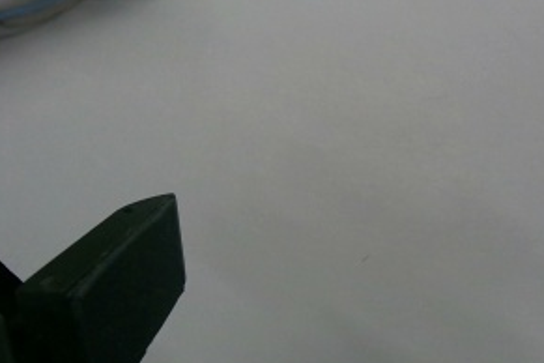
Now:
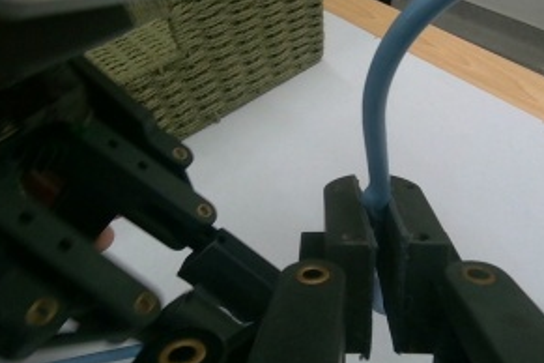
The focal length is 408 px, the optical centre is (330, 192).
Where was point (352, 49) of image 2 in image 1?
out of view
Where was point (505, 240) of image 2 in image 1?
out of view
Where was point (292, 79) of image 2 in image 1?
out of view
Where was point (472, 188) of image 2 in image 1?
out of view
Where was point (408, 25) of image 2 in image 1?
out of view
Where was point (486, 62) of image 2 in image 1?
out of view
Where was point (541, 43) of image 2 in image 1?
out of view
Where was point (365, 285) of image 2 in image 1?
on the gripper
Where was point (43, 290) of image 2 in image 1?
on the gripper
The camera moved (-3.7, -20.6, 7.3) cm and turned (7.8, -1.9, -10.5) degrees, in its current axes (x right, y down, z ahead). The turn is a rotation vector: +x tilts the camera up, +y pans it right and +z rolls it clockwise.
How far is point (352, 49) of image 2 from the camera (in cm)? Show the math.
Match in image 1: out of view, so can't triangulate
Depth by eye ~ 43.8 cm
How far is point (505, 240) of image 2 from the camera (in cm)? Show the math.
Match in image 1: out of view, so can't triangulate
Depth by eye ~ 29.3 cm
